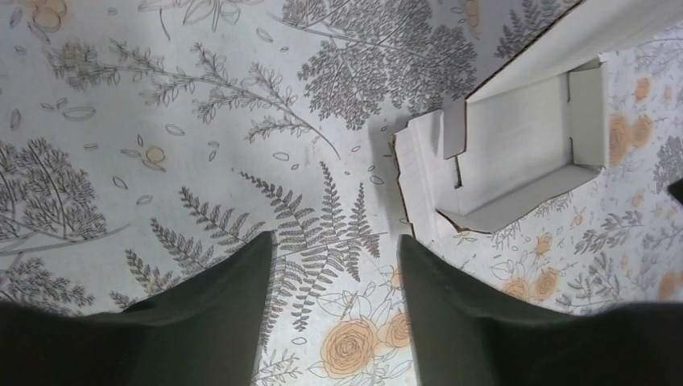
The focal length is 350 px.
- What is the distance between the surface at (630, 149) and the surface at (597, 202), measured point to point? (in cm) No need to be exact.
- around 6 centimeters
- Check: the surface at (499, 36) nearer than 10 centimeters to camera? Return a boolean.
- false
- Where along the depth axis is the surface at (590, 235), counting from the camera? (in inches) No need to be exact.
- around 12 inches
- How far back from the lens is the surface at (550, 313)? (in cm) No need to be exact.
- around 7 centimeters
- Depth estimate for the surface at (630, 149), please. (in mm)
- around 317 millimeters
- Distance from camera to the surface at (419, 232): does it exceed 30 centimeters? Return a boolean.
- false
